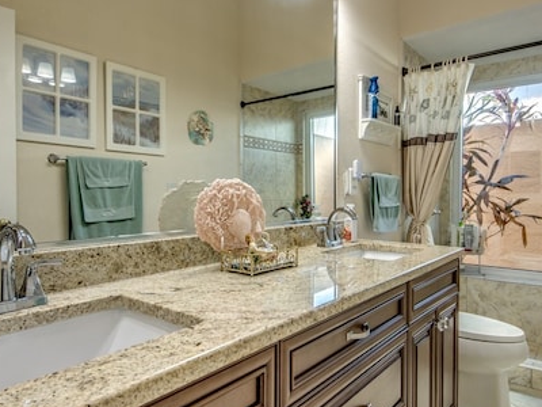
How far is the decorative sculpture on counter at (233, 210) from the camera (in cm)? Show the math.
Edges: (228, 178), (228, 251)
Actual size ~ 23.1 cm
Size in the image = 251 - 178 = 73 px
Focal length ~ 390 px
Distance from the camera = focal length * actual size / size in the image = 390 * 23.1 / 73 = 123.4 cm
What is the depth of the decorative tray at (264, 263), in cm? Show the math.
Edges: (220, 265), (297, 260)
Actual size ~ 23.7 cm
Size in the image = sqrt((297 - 220)**2 + (265 - 260)**2) = 77 px
Distance from the camera = focal length * actual size / size in the image = 390 * 23.7 / 77 = 120.0 cm
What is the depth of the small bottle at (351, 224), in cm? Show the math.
Edges: (350, 203), (351, 242)
Actual size ~ 19.4 cm
Size in the image = sqrt((351 - 350)**2 + (242 - 203)**2) = 39 px
Distance from the camera = focal length * actual size / size in the image = 390 * 19.4 / 39 = 194.0 cm
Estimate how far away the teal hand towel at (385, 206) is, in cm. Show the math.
Edges: (385, 173), (385, 233)
Actual size ~ 34.8 cm
Size in the image = 233 - 173 = 60 px
Distance from the camera = focal length * actual size / size in the image = 390 * 34.8 / 60 = 226.2 cm
